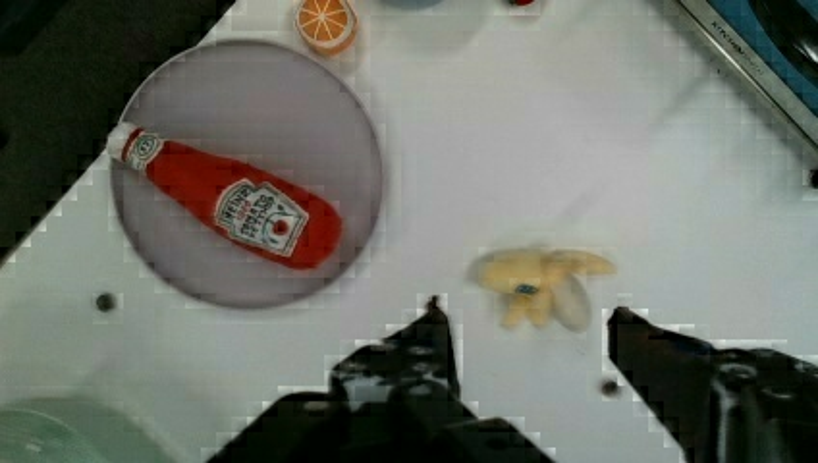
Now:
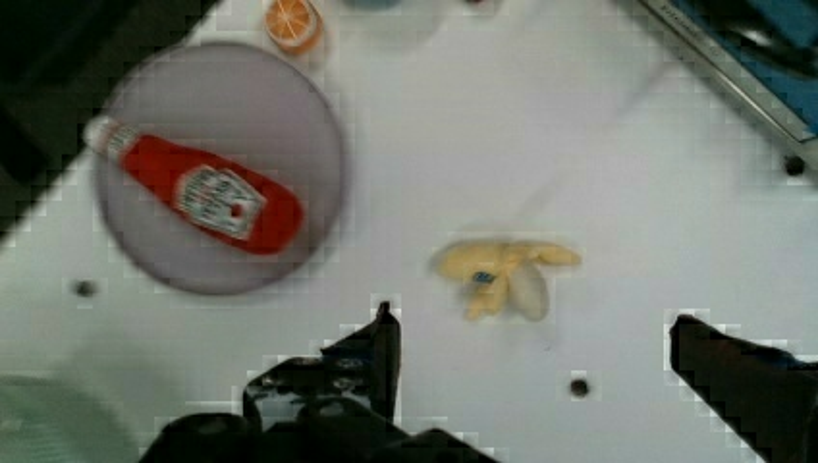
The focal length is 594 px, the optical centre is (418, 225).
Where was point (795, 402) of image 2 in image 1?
on the gripper
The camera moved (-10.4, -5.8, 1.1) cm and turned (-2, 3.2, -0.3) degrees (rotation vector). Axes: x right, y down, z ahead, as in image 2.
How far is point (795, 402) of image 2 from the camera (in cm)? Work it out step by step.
Match in image 1: it moves with the camera, so can't triangulate
Depth by eye ≈ 11.6 cm
